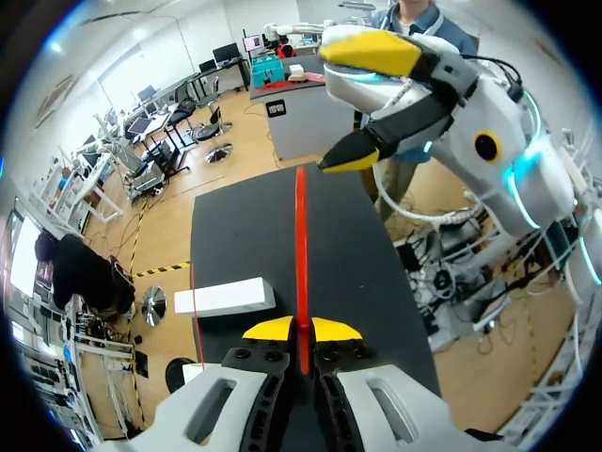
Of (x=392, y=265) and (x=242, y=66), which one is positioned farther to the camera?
(x=242, y=66)

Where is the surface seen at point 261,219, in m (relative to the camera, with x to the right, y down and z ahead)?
(-0.153, -0.045, 0.689)

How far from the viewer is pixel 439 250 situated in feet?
3.388

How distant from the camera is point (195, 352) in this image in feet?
3.747

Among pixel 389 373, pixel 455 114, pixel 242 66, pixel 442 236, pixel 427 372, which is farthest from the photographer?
pixel 242 66

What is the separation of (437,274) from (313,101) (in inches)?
64.13

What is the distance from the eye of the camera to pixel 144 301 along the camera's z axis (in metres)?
1.231

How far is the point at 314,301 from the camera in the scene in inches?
21.12

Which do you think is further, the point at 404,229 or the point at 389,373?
the point at 404,229

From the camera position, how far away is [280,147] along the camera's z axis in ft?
5.857

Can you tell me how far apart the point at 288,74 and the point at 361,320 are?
2031 millimetres

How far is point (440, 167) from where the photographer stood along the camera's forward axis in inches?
70.17

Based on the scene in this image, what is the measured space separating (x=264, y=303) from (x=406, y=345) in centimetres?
40.9

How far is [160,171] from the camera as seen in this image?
200.3 centimetres

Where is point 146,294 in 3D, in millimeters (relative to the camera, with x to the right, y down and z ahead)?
(-1506, 581, 1371)

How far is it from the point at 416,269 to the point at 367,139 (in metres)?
1.282

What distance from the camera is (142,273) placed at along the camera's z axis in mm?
1500
